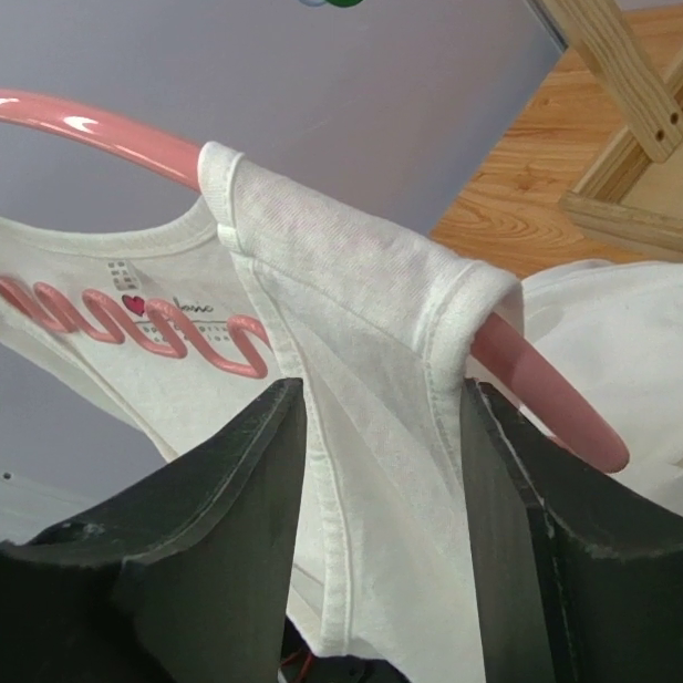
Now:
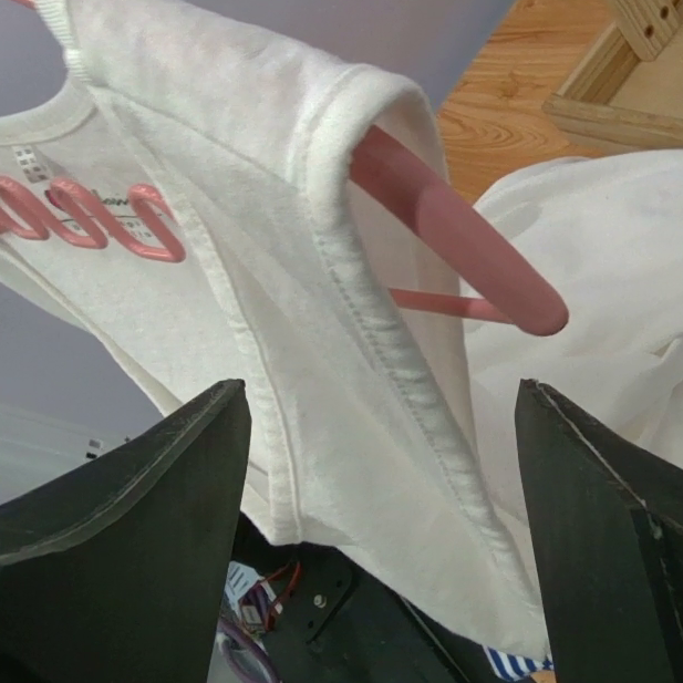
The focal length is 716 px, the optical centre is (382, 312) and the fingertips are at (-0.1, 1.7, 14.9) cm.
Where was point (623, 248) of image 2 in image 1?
[643, 358]
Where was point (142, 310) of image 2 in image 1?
[197, 409]
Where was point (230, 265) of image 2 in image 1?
[321, 399]
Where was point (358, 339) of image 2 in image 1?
[444, 472]
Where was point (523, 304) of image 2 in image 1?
[594, 448]
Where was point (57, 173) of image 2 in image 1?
[145, 283]
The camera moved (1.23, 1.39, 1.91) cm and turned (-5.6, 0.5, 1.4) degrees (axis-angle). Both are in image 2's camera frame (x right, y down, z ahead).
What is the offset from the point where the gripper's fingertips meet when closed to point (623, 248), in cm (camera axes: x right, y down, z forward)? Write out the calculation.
In image 1: (643, 358)
Lens distortion: small
Corrected for the turn = (643, 358) rotated by (5.6, -0.5, -1.4) degrees = (636, 282)
Parallax in y = 282 − 248 = 34 px
Pixels from centre = 282 − 312 = -30 px
Depth = (focal length × move down − pixels from centre × move ahead) ÷ parallax = (716 × 1.39 − (-30) × 1.91) ÷ 34 = (995.24 − (-57.3)) ÷ 34 = 1052.54 ÷ 34 = 31.0 cm
Right of the camera = (x − centre x) × depth ÷ focal length = (623 − 382) × 31.0 ÷ 716 = 10.4 cm
Down from the camera = (y − centre y) × depth ÷ focal length = (248 − 312) × 31.0 ÷ 716 = -2.8 cm
Offset = (right, down, depth) − fingertips = (10.4, -2.8, 31.0) − (-0.1, 1.7, 14.9) = (10.5, -4.5, 16.1) cm
Between the fingers? no
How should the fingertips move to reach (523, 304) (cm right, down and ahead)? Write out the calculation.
In image 1: (594, 448)
Lens distortion: small
Corrected for the turn = (594, 448) rotated by (5.6, -0.5, -1.4) degrees = (587, 371)
Parallax in y = 371 − 304 = 67 px
Pixels from centre = 371 − 312 = 59 px
Depth = (focal length × move down − pixels from centre × move ahead) ÷ parallax = (716 × 1.39 − 59 × 1.91) ÷ 67 = (995.24 − 112.69) ÷ 67 = 882.55 ÷ 67 = 13.2 cm
Right of the camera = (x − centre x) × depth ÷ focal length = (523 − 382) × 13.2 ÷ 716 = 2.6 cm
Down from the camera = (y − centre y) × depth ÷ focal length = (304 − 312) × 13.2 ÷ 716 = -0.1 cm
Offset = (right, down, depth) − fingertips = (2.6, -0.1, 13.2) − (-0.1, 1.7, 14.9) = (2.7, -1.8, -1.7) cm
Between the fingers? no
